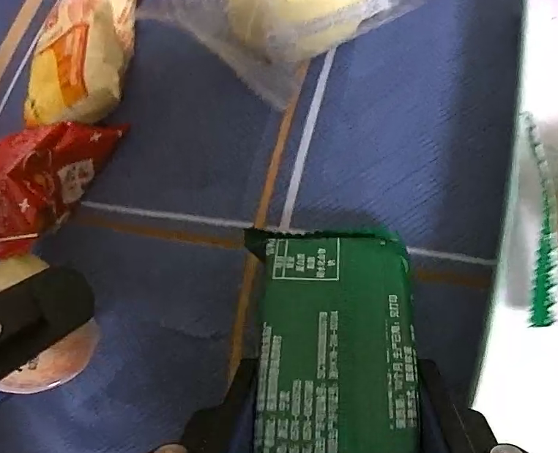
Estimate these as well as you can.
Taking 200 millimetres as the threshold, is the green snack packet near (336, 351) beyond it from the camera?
no
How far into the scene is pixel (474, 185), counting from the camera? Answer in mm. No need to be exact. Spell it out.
one hundred forty-four millimetres
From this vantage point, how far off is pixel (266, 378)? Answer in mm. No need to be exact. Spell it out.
one hundred four millimetres
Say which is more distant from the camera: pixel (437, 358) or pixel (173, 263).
pixel (173, 263)
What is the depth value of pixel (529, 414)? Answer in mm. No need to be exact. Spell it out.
one hundred seventeen millimetres
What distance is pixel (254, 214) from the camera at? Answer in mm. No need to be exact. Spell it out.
one hundred sixty-five millimetres
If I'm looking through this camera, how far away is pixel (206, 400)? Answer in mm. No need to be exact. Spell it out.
one hundred fifty-one millimetres
